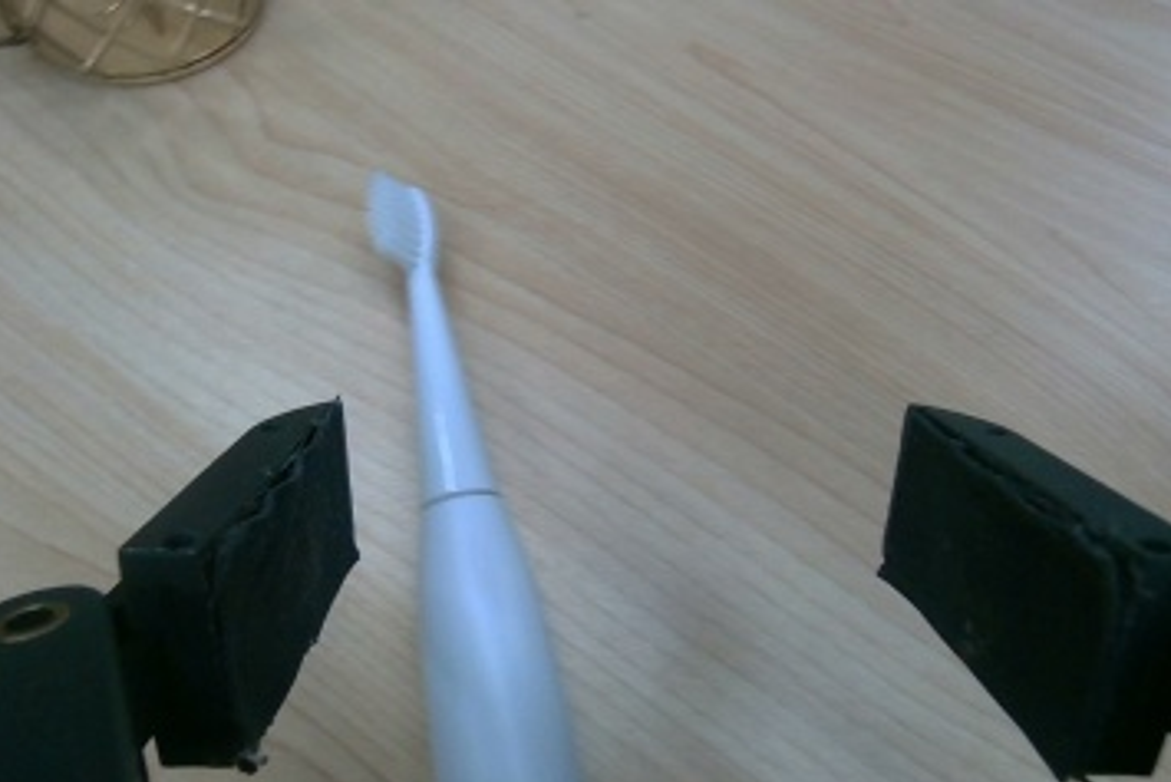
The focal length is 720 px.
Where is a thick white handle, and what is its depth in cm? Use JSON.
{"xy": [503, 730], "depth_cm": 12.0}
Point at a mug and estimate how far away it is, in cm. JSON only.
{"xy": [117, 41], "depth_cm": 18.8}
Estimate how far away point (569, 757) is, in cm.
12.4
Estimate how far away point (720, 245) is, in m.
0.190
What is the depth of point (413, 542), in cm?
15.1
